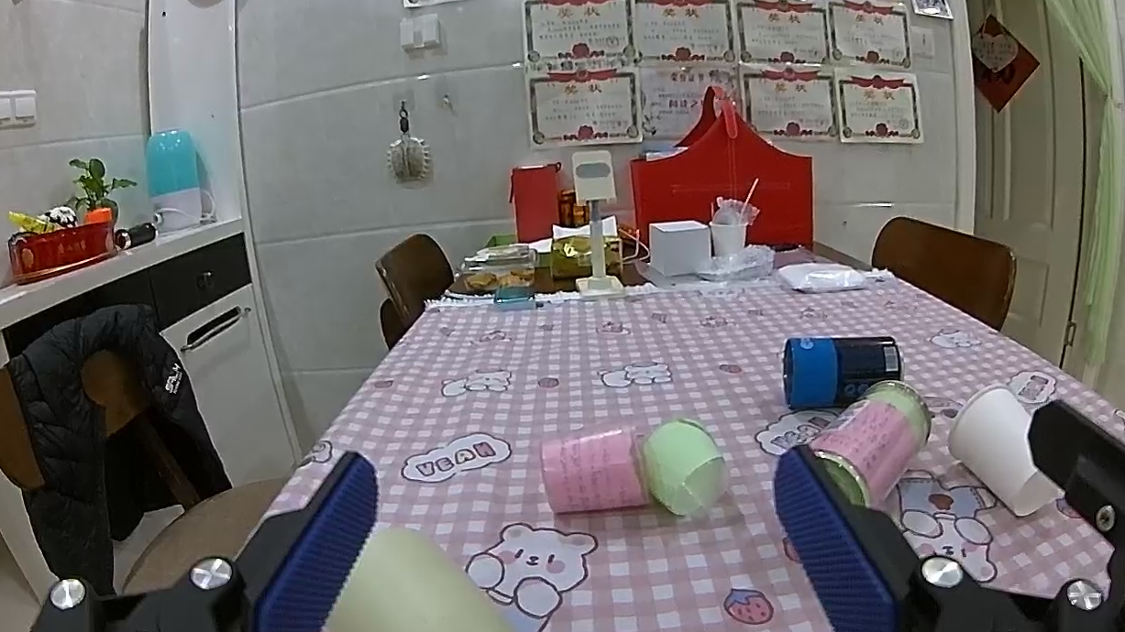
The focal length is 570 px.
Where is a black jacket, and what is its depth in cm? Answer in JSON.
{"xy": [102, 483], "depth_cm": 64.5}
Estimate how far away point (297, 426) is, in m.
1.611
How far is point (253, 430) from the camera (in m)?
1.383
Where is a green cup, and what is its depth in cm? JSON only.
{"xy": [683, 466], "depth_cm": 35.6}
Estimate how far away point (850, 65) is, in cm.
131.2
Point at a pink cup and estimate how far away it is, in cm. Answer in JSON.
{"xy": [591, 470], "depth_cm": 36.5}
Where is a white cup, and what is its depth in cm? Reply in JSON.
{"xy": [988, 433], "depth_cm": 32.5}
